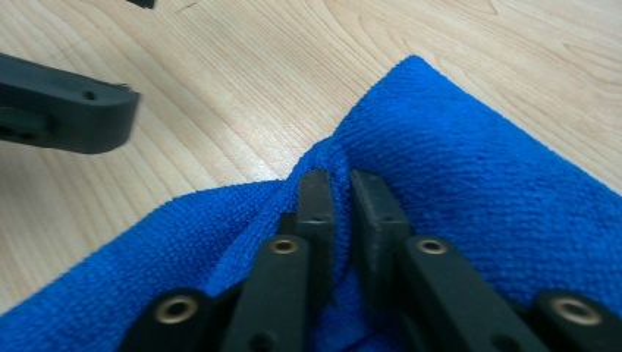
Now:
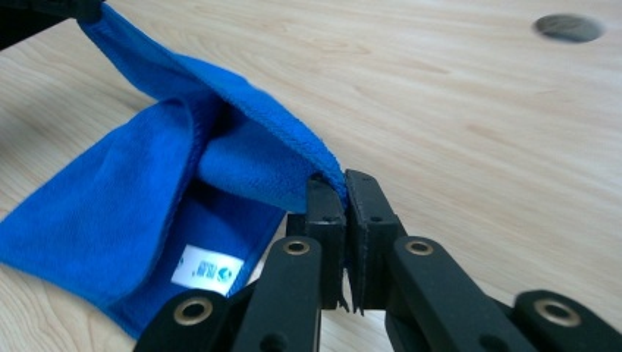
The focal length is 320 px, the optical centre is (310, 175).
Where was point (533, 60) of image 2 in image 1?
out of view
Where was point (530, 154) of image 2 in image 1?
out of view
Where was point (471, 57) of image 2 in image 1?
out of view
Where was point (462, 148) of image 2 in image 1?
out of view
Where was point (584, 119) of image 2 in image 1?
out of view
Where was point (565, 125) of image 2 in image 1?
out of view
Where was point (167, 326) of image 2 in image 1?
on the gripper
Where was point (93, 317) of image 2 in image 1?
out of view
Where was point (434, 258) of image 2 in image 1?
on the gripper
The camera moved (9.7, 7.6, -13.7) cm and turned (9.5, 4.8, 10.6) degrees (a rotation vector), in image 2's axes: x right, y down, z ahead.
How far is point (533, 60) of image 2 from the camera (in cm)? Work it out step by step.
Same point in image 1: out of view, so can't triangulate
Estimated depth ≈ 25.2 cm
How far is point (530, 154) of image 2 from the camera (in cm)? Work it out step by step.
Same point in image 1: out of view, so can't triangulate
Estimated depth ≈ 19.6 cm
